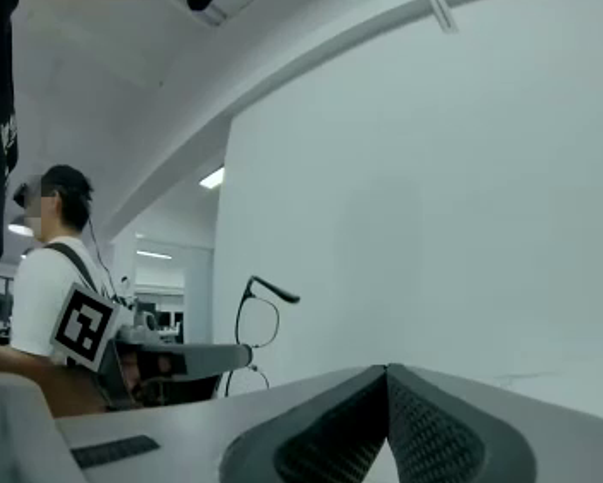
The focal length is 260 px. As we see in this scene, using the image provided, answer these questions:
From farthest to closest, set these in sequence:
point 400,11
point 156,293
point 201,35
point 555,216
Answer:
1. point 156,293
2. point 201,35
3. point 400,11
4. point 555,216

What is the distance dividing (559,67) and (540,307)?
59.0 cm

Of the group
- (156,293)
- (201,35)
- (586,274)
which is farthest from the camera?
(156,293)

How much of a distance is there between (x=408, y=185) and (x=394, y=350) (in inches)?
15.41

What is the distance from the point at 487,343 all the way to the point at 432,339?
0.378 feet

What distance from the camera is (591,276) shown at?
10.72 inches

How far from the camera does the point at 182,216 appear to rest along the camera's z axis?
15.022ft

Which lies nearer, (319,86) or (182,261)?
(319,86)

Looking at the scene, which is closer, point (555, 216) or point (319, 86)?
point (555, 216)

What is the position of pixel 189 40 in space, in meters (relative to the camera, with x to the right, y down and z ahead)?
(-1.219, -1.895, 2.203)

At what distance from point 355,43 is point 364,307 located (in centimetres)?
92.6

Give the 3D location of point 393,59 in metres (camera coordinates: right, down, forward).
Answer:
(0.255, -0.590, 0.686)

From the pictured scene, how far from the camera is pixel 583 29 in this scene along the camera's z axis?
0.938 ft

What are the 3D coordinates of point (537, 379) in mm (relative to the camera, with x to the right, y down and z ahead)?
(413, 271, 312)

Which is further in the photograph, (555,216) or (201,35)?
(201,35)

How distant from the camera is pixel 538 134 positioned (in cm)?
37.4

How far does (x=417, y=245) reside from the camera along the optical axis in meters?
0.53

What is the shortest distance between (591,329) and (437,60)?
0.78 meters

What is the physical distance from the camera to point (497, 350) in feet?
1.24

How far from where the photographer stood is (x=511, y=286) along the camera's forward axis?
0.38m

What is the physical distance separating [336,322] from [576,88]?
83.8 centimetres

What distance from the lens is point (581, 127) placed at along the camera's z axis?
305 mm

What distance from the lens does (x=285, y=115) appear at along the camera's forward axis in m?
0.98
